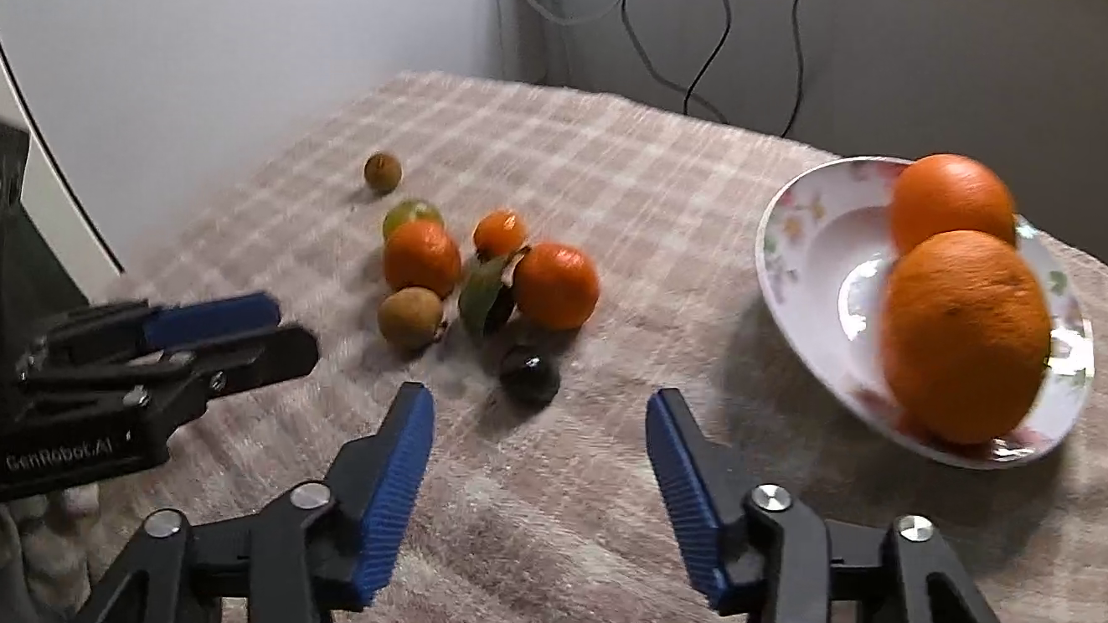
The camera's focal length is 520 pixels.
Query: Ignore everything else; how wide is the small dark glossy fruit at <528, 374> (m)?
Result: 0.024 m
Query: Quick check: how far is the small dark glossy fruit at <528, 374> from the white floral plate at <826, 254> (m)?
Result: 0.148 m
